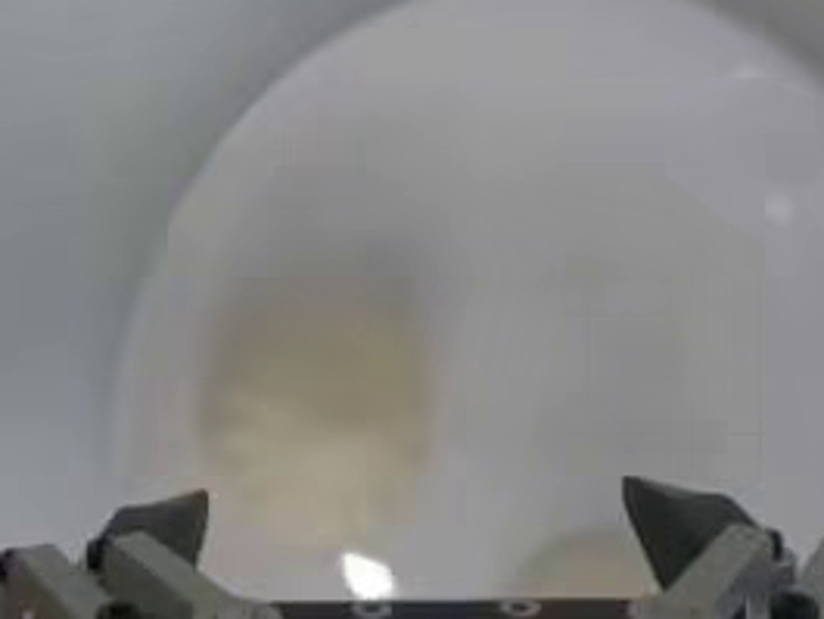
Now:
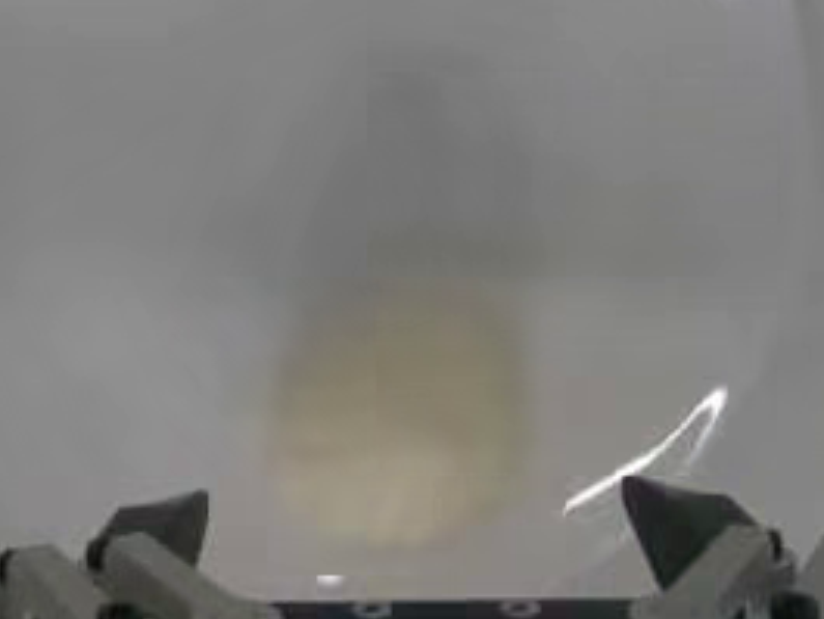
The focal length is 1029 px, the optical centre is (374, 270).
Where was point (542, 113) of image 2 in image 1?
[721, 388]
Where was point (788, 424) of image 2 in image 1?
out of view
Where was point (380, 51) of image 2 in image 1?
[589, 336]
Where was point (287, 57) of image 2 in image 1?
[512, 342]
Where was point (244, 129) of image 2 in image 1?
[475, 402]
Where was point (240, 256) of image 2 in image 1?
[467, 510]
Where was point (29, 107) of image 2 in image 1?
[305, 385]
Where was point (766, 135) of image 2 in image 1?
out of view
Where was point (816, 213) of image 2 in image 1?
out of view
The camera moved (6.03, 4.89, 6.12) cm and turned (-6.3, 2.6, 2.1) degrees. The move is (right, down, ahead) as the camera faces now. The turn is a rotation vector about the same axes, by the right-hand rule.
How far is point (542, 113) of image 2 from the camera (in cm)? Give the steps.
Match in image 1: (721, 388)
Lens distortion: small
Corrected for the turn = (721, 388) rotated by (6.3, -2.6, -2.1) degrees = (670, 262)
Shift in y = 262 - 113 = 149 px
Pixels from centre = 262 - 270 = -8 px
Depth = (focal length · move down - pixels from centre · move ahead) / shift = (1029 · 4.89 - (-8) · 6.12) / 149 = (5031.81 - (-48.96)) / 149 = 5080.77 / 149 = 34.1 cm
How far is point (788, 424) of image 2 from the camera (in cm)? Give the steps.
Match in image 1: out of view, so can't triangulate
Depth ≈ 38.1 cm
